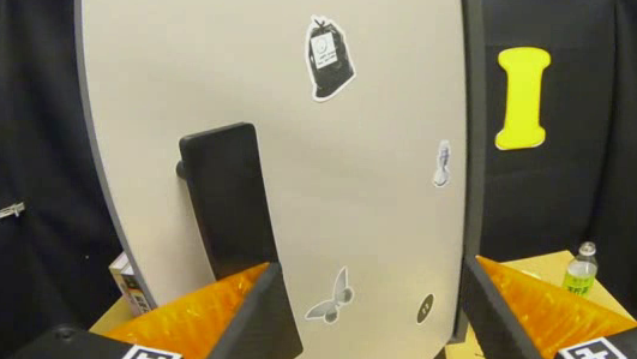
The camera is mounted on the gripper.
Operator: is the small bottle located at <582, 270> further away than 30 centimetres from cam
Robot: Yes
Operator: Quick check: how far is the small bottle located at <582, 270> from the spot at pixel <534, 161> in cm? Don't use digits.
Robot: Forty-seven centimetres
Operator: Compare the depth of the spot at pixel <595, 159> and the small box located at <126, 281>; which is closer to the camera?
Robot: The small box located at <126, 281>
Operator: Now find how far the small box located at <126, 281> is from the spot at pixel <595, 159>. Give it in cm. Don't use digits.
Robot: One hundred twenty-one centimetres
